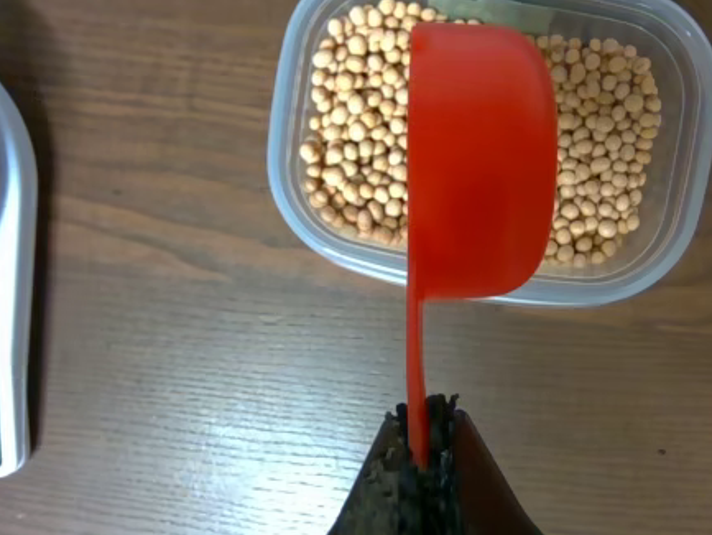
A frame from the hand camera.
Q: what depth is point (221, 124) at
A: 10.8 inches
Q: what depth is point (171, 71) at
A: 10.9 inches
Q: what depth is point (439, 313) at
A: 10.5 inches
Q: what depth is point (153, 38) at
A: 10.9 inches
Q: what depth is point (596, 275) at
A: 7.7 inches
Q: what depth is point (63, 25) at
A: 11.1 inches
